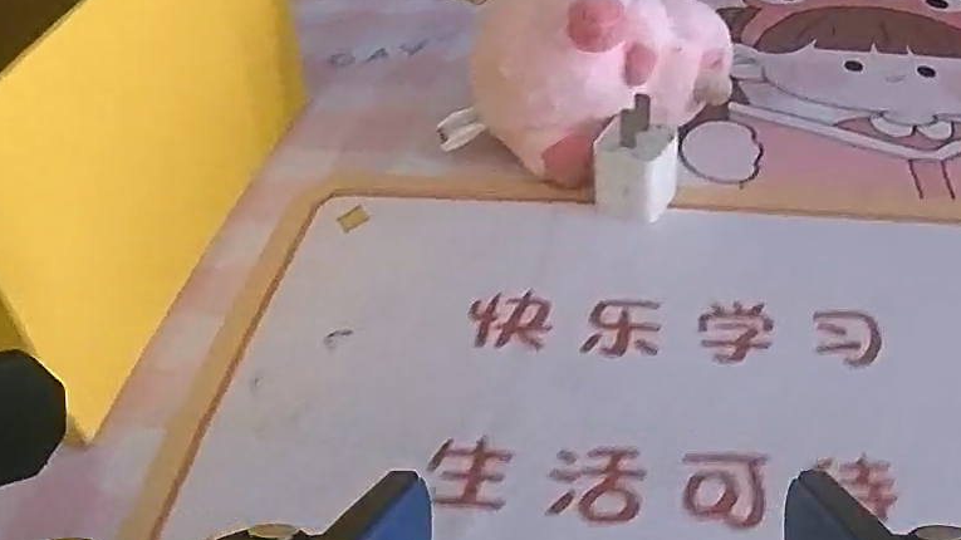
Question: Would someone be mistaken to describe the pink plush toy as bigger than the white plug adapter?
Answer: No

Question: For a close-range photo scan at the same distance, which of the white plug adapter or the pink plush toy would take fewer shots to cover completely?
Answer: The white plug adapter

